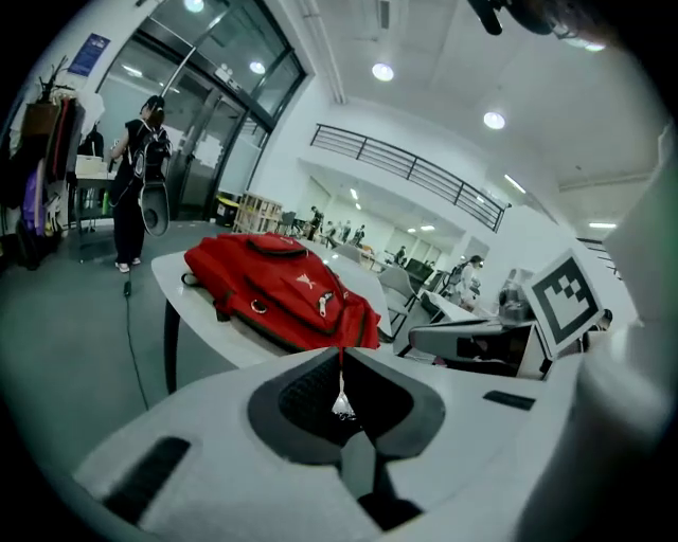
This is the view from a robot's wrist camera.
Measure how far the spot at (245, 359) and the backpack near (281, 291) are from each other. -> 13.9cm
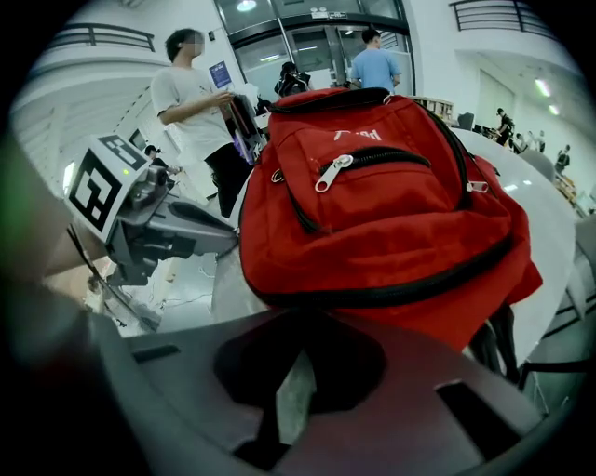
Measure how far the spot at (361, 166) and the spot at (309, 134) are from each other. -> 8.6cm
